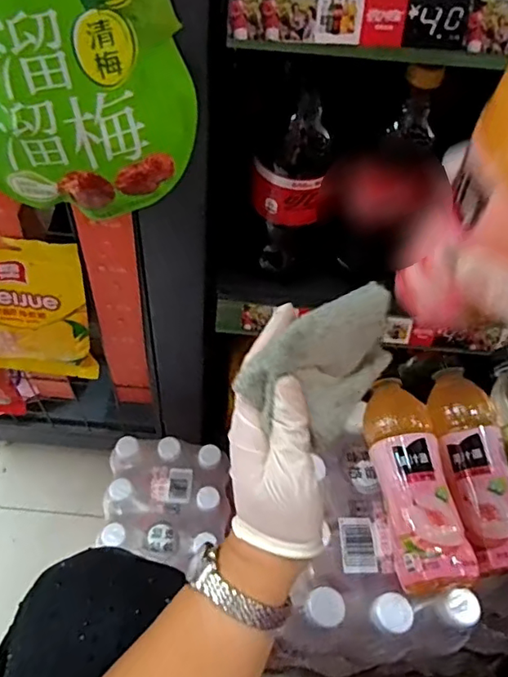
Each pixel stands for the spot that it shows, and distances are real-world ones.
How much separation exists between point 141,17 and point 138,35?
0.010 metres

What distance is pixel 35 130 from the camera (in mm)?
354

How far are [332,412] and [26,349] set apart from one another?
0.400 meters

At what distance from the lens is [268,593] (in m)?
0.327

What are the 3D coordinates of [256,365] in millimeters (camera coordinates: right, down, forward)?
(1, 16, 322)

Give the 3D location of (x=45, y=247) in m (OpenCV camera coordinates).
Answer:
(-0.202, -0.088, 0.522)

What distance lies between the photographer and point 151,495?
28.51 inches

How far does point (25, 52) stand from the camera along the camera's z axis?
0.327 meters

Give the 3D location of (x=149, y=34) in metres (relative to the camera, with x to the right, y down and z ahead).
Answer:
(-0.064, -0.187, 0.334)

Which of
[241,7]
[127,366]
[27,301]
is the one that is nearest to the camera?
[241,7]

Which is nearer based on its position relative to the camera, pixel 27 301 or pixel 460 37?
pixel 460 37

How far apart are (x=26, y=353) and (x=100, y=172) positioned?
12.09 inches

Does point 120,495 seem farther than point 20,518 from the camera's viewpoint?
No

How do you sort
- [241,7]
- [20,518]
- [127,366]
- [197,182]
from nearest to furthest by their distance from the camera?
1. [241,7]
2. [197,182]
3. [127,366]
4. [20,518]

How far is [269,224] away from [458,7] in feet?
0.799

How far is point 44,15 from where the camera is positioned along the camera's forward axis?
318 mm

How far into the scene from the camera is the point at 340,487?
0.561m

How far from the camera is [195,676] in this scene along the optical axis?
314 mm

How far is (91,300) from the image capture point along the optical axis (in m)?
0.581

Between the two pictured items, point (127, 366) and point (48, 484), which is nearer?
point (127, 366)

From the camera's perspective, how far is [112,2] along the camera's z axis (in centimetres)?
32.0

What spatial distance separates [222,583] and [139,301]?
34.4 centimetres

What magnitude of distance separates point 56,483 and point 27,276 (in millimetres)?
573
